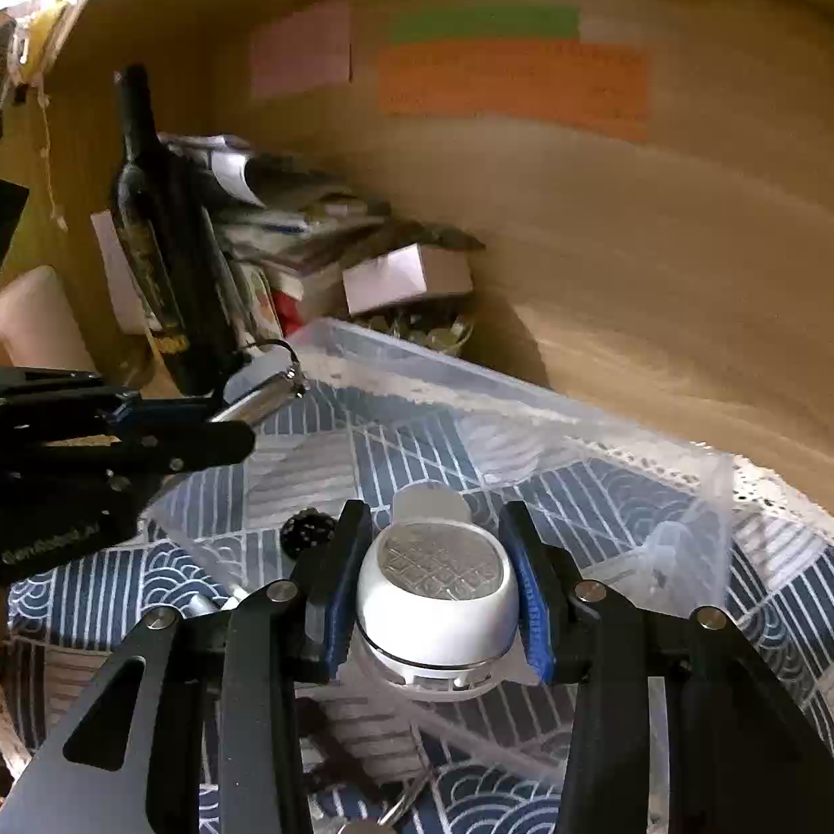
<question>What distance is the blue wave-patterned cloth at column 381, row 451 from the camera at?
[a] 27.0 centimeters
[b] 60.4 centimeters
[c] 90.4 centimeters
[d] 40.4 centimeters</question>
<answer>a</answer>
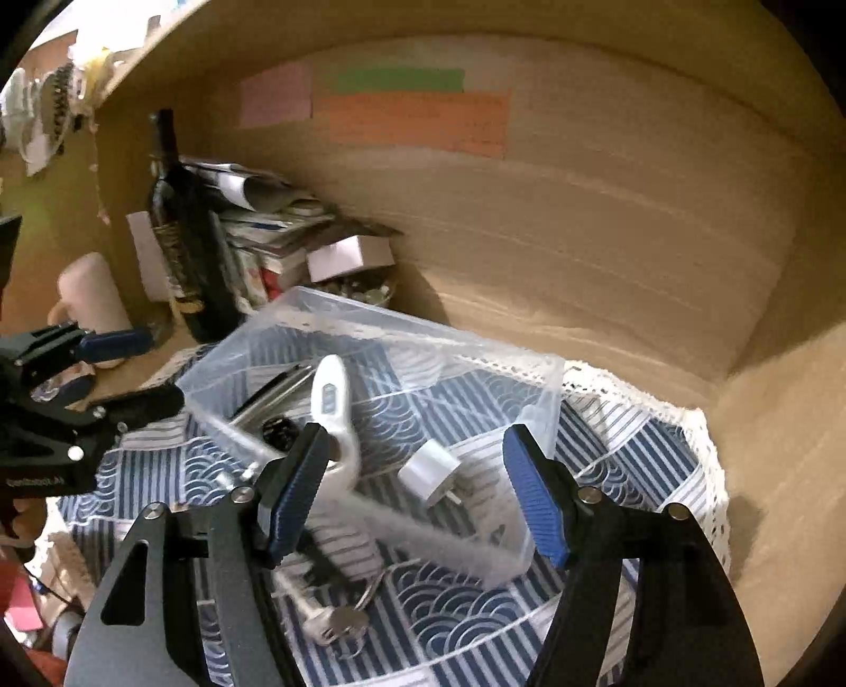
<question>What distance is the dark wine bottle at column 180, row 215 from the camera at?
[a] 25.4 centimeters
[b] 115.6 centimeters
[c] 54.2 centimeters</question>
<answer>a</answer>
